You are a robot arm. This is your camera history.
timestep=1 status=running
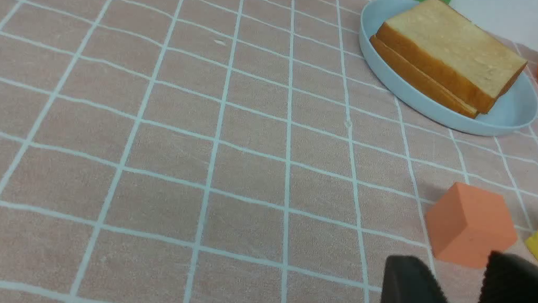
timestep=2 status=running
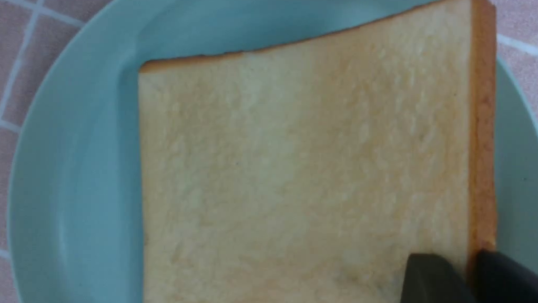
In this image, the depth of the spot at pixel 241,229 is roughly 148 millimetres.
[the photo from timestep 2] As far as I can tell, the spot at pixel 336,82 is 133 millimetres from the camera.
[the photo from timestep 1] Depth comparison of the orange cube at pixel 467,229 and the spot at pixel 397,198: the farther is the spot at pixel 397,198.
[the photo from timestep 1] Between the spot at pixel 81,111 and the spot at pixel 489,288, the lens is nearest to the spot at pixel 489,288.
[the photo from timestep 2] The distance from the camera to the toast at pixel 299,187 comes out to 141 millimetres.
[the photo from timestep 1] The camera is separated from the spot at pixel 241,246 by 273 millimetres.
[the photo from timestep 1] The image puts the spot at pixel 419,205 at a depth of 345 millimetres.
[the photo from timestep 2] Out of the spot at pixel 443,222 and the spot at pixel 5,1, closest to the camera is the spot at pixel 443,222.
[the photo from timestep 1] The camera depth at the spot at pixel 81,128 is 285 millimetres.
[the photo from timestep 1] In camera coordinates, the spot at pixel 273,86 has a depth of 395 millimetres.
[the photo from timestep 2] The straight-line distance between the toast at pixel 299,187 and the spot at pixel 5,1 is 169 millimetres.
